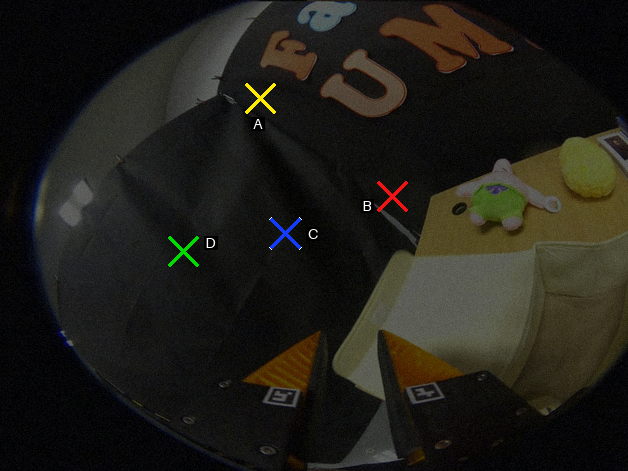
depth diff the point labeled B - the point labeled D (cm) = 34.5
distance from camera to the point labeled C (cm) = 76.9
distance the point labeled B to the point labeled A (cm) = 87.6
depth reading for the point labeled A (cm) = 82.7
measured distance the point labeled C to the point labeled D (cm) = 37.2
